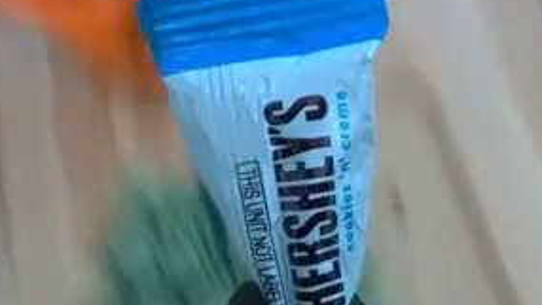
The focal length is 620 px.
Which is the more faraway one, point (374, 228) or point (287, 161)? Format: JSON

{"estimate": "point (374, 228)"}

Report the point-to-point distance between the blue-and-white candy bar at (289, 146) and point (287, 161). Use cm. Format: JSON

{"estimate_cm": 0.2}

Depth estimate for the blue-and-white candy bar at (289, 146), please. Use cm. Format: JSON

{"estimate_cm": 8.5}

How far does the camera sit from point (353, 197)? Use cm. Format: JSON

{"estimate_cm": 8.7}

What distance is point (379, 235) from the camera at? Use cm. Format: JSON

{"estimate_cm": 38.2}

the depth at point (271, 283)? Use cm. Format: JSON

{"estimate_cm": 8.9}

